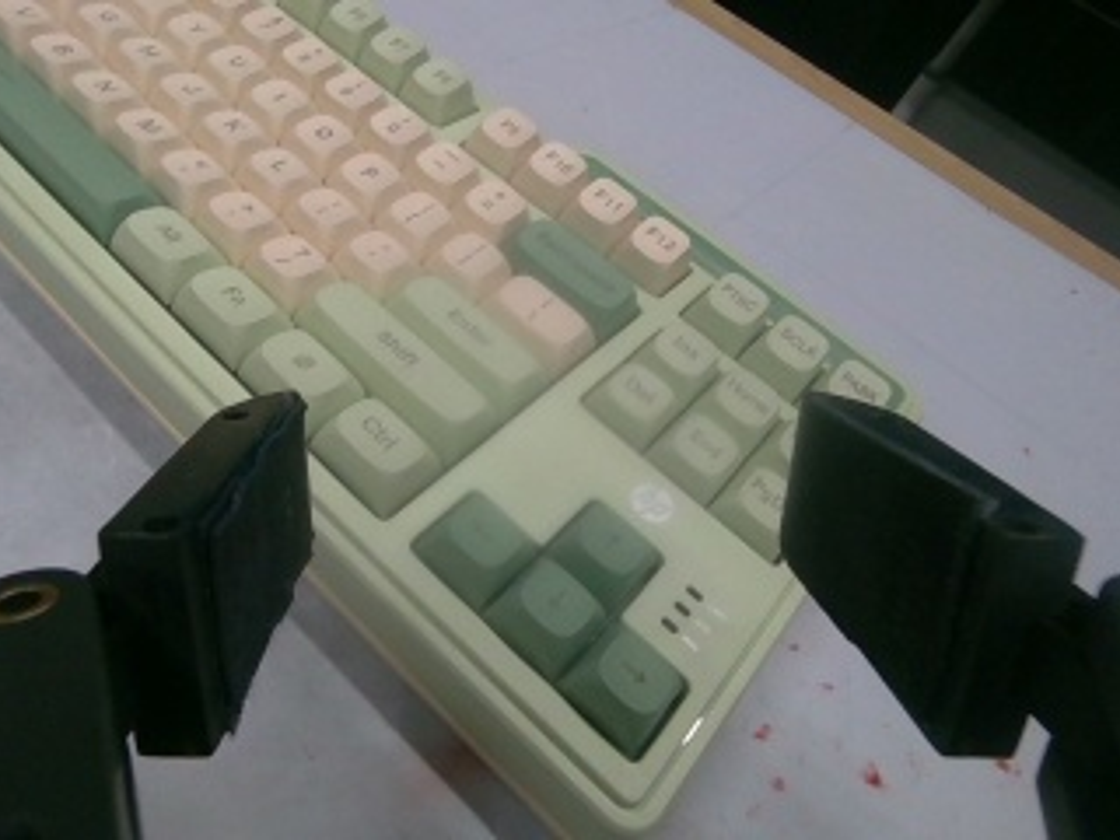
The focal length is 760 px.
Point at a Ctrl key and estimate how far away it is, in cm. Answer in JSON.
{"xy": [369, 446], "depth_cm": 15.3}
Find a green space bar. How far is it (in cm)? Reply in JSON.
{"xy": [22, 113], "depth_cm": 18.5}
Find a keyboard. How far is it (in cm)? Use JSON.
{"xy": [302, 222], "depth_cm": 18.9}
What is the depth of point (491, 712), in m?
0.14
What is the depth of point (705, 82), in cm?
37.4
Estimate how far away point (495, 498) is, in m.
0.16
